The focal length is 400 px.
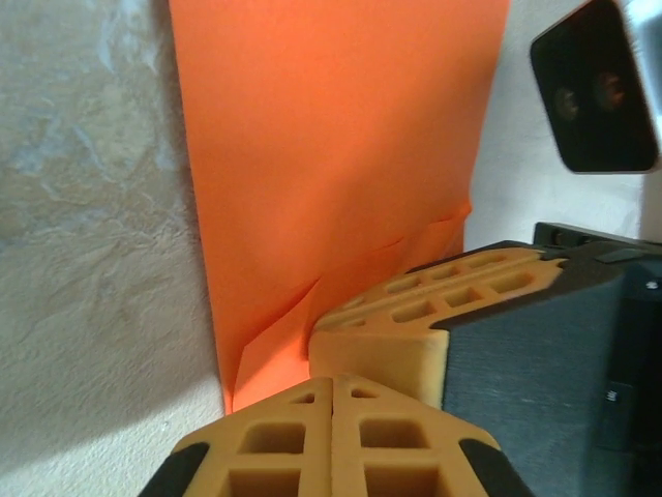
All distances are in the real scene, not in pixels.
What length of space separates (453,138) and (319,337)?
0.07 meters

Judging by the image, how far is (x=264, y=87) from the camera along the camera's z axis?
72 millimetres

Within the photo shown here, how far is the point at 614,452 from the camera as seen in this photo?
0.280 feet

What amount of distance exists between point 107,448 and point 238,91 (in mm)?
76

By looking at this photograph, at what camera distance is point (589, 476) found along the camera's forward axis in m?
0.09

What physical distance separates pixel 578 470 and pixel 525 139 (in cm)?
11.2

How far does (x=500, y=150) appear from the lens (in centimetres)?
14.1

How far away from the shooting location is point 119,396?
3.12 inches

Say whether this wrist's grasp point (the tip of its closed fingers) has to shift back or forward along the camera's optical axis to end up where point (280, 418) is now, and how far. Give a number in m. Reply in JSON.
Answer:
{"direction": "back", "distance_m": 0.022}

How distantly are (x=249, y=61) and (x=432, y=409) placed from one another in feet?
0.23

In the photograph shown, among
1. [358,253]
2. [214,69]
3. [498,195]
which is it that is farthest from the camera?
[498,195]

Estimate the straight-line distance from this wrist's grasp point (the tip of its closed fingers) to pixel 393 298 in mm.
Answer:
30

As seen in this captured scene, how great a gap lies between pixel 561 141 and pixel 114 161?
0.404 feet

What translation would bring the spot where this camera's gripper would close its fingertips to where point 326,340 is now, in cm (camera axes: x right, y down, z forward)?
(-0.1, -1.1, 0.8)

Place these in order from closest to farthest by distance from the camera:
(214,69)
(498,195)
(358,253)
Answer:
(214,69) < (358,253) < (498,195)

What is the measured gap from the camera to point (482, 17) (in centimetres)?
10.5

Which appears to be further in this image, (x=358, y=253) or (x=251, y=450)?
(x=358, y=253)

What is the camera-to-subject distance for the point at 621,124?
0.10 metres

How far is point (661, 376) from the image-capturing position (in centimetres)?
8.3

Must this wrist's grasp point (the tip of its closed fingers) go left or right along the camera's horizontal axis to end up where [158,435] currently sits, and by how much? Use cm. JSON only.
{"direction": "left", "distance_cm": 3.9}

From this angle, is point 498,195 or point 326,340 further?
point 498,195

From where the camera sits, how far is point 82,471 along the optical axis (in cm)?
8.1

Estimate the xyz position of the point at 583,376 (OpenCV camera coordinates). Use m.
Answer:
(0.052, 0.026, 0.080)

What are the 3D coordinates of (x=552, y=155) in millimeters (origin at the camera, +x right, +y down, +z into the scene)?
(98, -39, 174)

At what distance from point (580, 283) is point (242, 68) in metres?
0.08

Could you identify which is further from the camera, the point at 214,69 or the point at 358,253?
the point at 358,253

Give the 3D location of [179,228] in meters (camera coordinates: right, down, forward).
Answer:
(-0.027, -0.003, 0.073)
